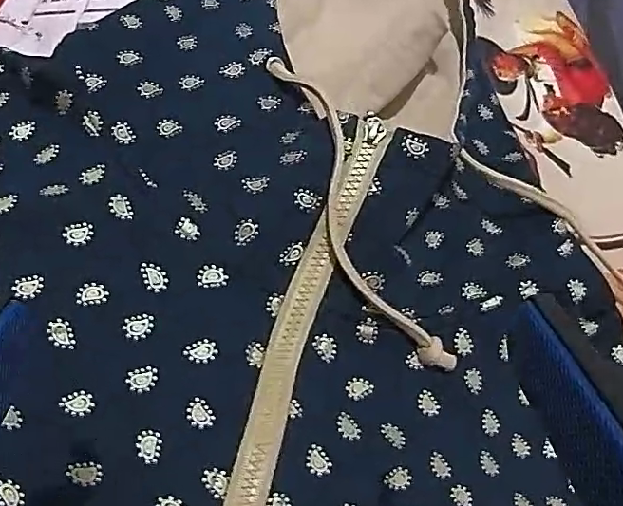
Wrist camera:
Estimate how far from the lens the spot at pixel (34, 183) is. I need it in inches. Around 8.9 in.
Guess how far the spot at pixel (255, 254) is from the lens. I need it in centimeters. Around 24.0 cm.
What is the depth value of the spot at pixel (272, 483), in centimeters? Around 19.8 cm.
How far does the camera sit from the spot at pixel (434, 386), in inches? Around 9.8 in.
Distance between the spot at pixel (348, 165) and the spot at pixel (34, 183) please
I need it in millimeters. Around 136 mm.
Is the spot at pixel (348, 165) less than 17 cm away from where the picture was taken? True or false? False.
